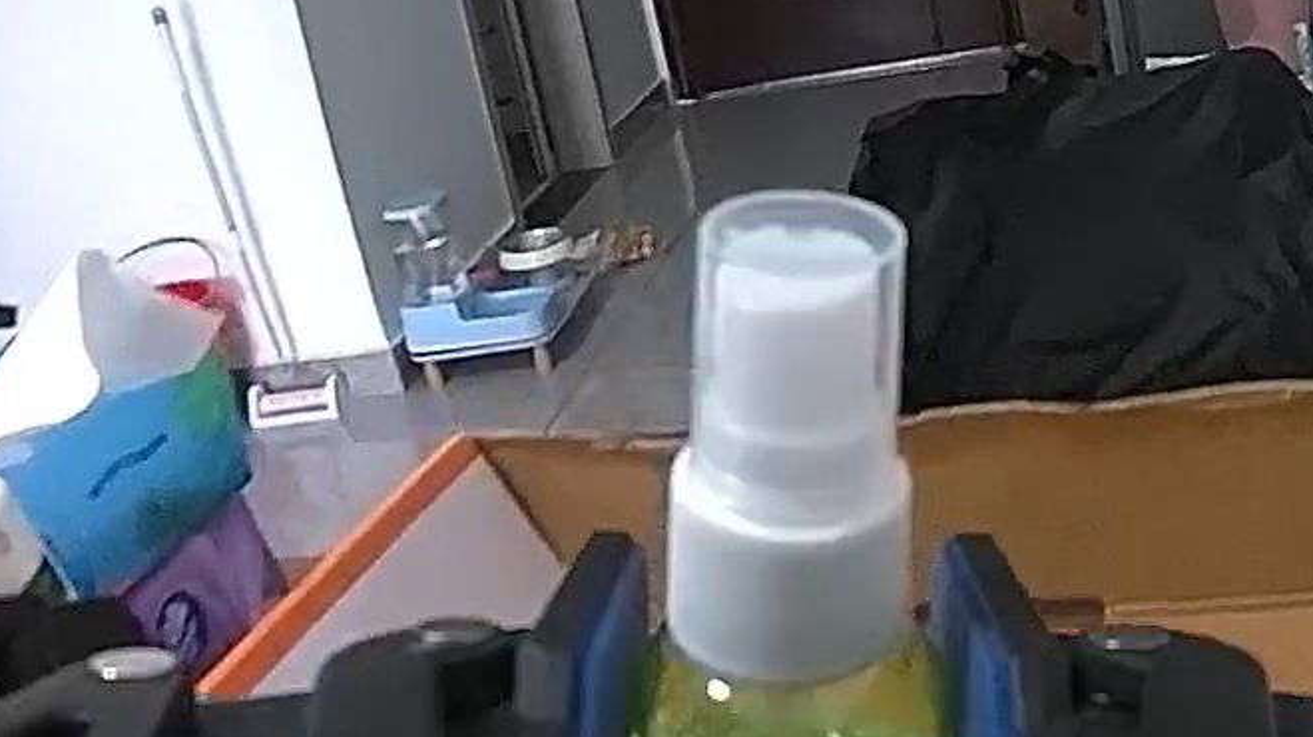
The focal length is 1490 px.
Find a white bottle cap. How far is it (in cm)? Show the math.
Position in the image: (789, 475)
Edges: (787, 192), (787, 682)
Size in the image = 682 − 192 = 490 px
Physical size ≈ 4.0 cm
Depth = focal length × physical size ÷ size in the image = 1490 × 4.0 ÷ 490 = 12.2 cm
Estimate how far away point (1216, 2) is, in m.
2.591
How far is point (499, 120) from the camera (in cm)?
361.9
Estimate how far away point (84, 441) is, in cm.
38.7
